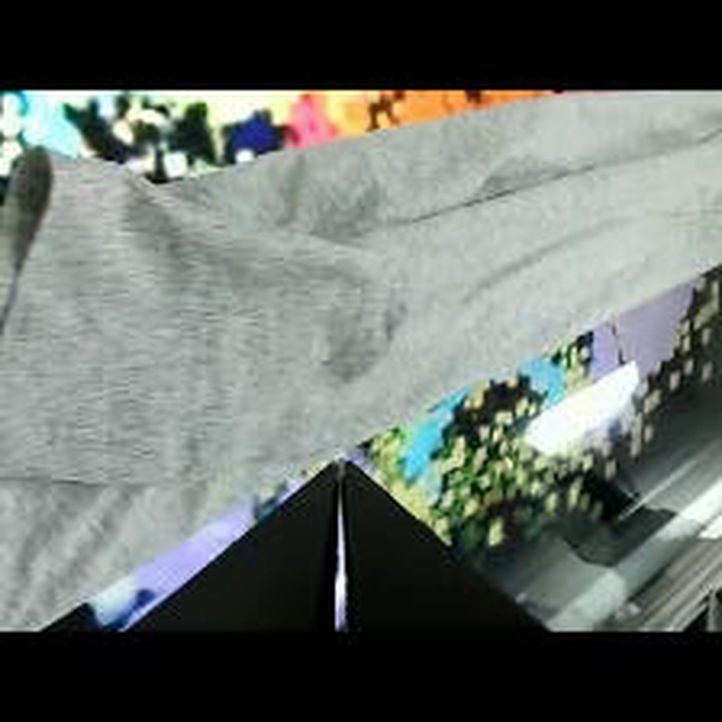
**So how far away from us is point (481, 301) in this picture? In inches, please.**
17.0 in

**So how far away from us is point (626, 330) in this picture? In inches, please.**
21.3 in

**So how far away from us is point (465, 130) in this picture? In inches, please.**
15.4 in

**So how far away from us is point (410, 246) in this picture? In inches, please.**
14.8 in

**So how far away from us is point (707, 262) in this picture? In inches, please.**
23.0 in

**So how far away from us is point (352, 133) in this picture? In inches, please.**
14.1 in

